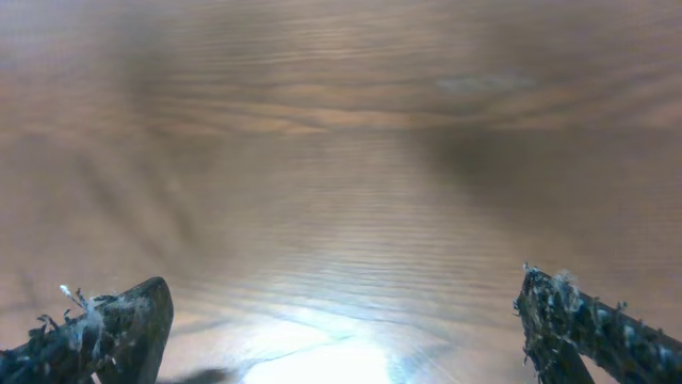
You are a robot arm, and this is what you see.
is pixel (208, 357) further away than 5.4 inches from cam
yes
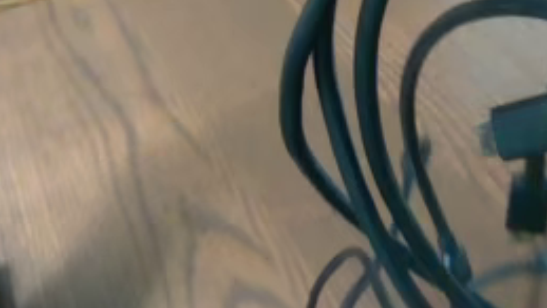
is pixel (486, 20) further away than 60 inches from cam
no
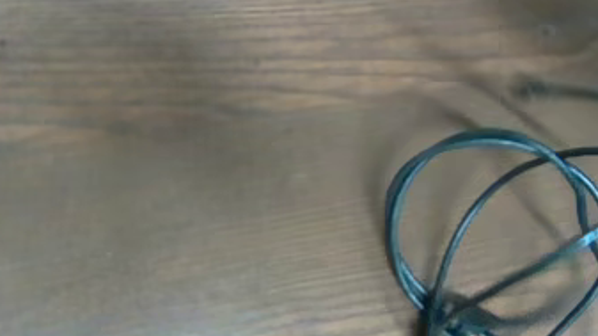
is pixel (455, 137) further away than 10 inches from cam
yes
